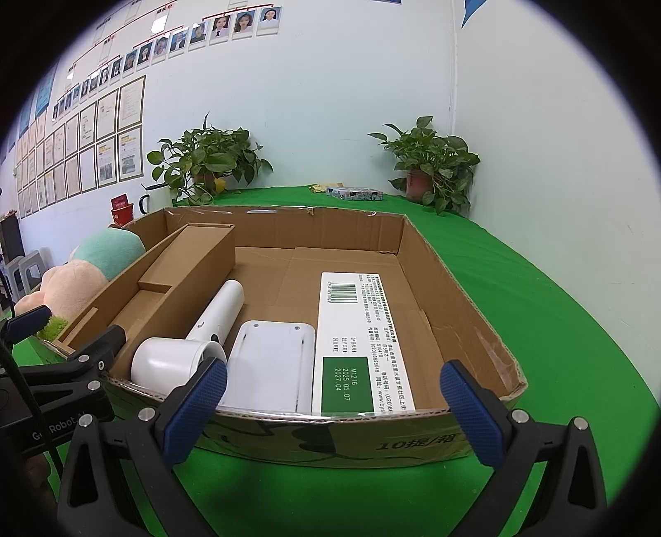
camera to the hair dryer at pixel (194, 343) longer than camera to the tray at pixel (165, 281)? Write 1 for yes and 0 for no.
0
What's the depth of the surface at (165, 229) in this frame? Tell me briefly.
Somewhere near 0.380 meters.
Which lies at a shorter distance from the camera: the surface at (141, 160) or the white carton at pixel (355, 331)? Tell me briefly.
the white carton at pixel (355, 331)
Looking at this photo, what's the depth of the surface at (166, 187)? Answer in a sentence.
That's 0.547 meters.
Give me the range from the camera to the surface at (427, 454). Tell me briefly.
Estimated at 0.111 meters.
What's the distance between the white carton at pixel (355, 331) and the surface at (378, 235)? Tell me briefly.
Roughly 0.235 meters.
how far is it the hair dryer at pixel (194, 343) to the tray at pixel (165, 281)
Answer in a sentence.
That's roughly 0.116 meters.
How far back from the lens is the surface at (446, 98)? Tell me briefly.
Around 0.807 meters.
